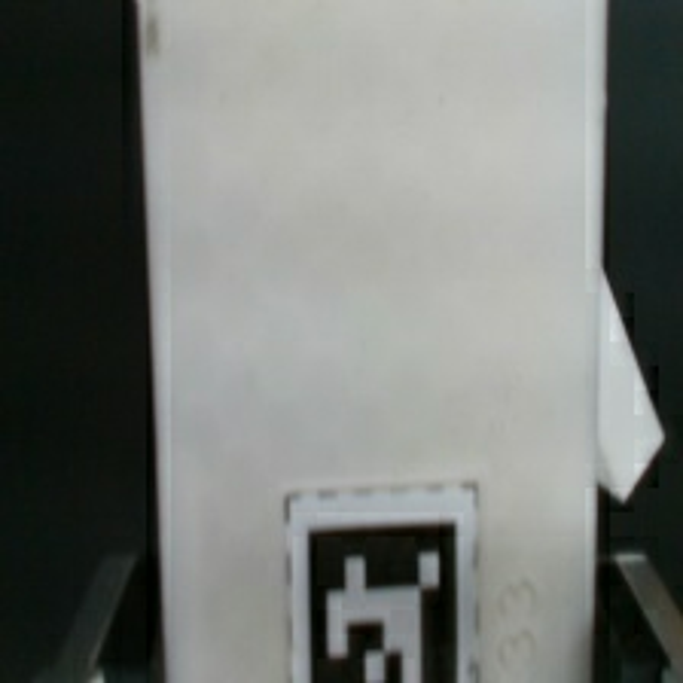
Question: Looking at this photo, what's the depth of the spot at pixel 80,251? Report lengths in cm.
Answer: It's 22.1 cm away.

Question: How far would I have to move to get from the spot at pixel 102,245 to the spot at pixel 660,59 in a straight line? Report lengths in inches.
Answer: That's roughly 10.7 in.

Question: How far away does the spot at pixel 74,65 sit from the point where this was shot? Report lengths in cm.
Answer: Somewhere near 21.2 cm.

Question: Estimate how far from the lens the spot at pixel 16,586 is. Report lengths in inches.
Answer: The spot at pixel 16,586 sits about 9.2 in away.

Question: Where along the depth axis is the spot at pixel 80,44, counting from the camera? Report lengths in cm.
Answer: Close to 21.2 cm.

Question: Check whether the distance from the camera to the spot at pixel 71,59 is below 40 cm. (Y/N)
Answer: Y

